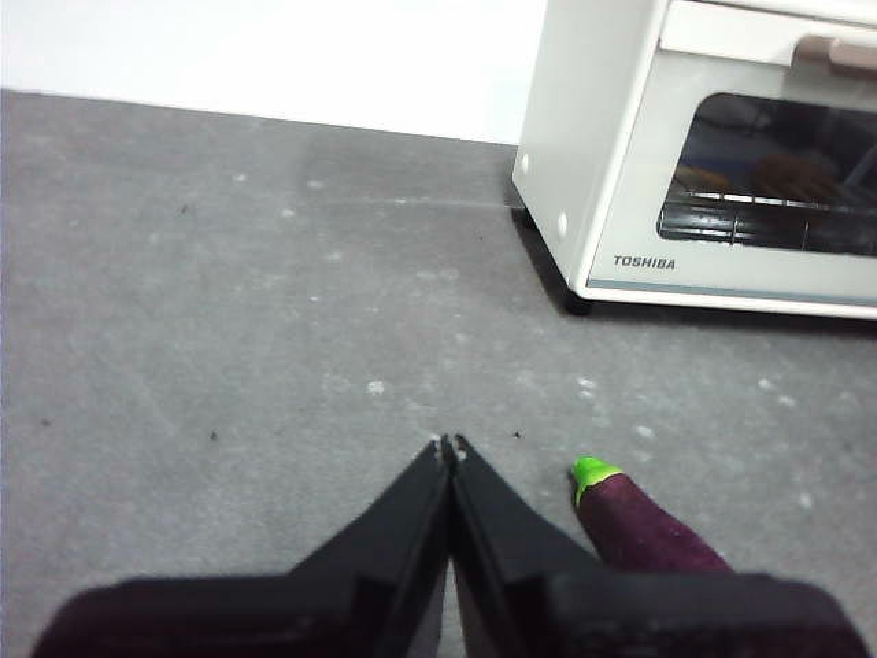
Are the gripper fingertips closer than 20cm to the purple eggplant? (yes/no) Yes.
